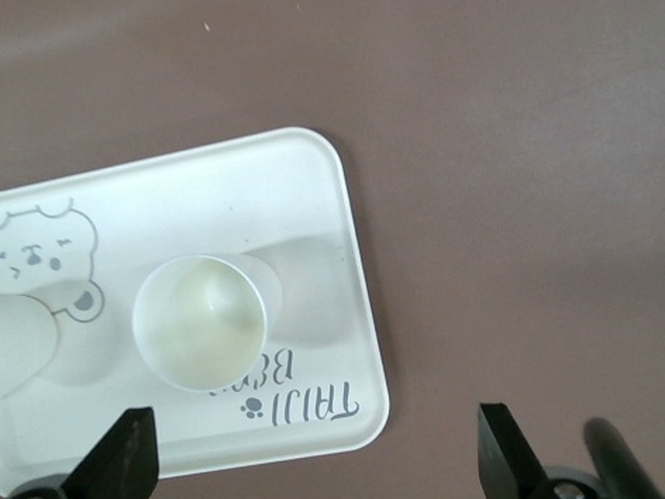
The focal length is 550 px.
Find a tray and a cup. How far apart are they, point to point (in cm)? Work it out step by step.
Tray: pixel (72, 241), depth ≈ 39.2 cm
Cup: pixel (206, 310), depth ≈ 38.3 cm
Gap in the image plane ≈ 11.1 cm
Depth gap = 39.2 − 38.3 = 0.9 cm
Distance = √(gap in the image plane² + depth gap²) = √(11.1² + 0.9²) = 11.1 cm
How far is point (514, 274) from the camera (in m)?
0.363
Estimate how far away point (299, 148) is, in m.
0.370
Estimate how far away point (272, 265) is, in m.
0.378
